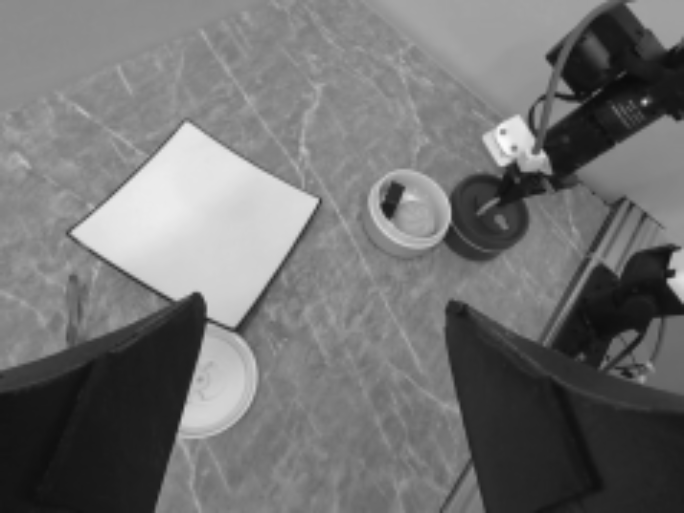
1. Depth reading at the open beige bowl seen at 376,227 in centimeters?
54.4 cm or so.
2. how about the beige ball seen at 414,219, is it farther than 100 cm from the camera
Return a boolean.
False
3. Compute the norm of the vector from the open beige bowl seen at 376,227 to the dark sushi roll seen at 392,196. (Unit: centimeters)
approx 4.8 cm
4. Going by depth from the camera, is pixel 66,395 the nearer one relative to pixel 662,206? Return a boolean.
True
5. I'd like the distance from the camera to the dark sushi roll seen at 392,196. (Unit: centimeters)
Looks like 55.3 cm.
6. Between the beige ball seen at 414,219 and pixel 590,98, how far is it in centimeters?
My estimate is 23.5 cm.
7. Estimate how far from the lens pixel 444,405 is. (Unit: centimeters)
About 50.8 cm.
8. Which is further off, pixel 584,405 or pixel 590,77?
Pixel 590,77, I'd say.
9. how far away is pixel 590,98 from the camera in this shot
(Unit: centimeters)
About 42.3 cm.
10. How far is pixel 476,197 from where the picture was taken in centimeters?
Estimated at 59.2 cm.
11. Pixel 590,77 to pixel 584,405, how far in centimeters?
Around 44.0 cm.
